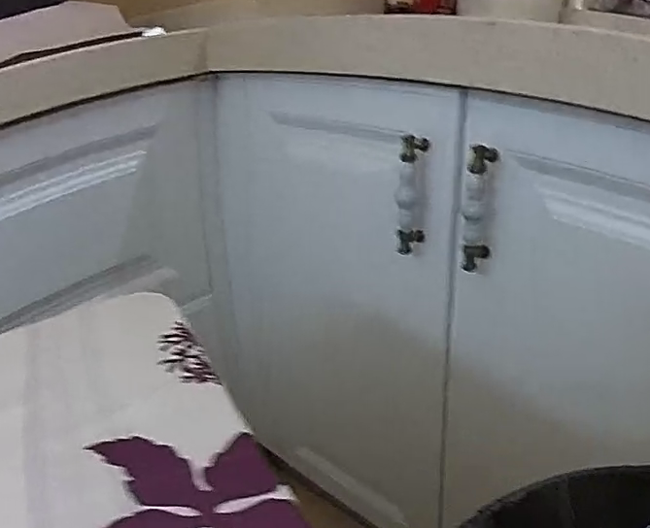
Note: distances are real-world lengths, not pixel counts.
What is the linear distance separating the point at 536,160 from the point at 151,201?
50.2 cm

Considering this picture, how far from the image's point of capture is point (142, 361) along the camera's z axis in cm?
33.1

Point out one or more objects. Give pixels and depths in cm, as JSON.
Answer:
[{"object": "floral cloth", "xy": [7, 472], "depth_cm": 25.2}, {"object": "black trash bin", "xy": [590, 486], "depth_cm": 30.5}]

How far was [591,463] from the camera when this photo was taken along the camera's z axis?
1.663ft

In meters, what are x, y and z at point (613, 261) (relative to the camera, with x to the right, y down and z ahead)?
(0.230, -0.008, 0.442)

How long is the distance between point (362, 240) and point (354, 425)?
271 mm

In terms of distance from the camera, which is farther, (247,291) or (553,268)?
(247,291)

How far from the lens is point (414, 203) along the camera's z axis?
0.561 metres

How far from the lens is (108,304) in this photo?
40.8 centimetres

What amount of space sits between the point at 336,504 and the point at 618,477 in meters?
0.676

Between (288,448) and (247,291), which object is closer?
(247,291)

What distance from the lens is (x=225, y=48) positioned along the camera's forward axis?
2.355ft

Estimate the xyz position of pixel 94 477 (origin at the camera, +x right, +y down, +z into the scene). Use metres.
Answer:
(-0.109, 0.087, 0.245)

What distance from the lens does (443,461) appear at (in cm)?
66.8

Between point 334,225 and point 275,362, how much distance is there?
0.282m

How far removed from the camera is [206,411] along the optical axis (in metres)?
0.283

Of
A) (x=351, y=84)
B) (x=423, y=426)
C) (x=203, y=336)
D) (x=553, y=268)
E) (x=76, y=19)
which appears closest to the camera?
(x=553, y=268)

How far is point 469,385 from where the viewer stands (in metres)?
0.598
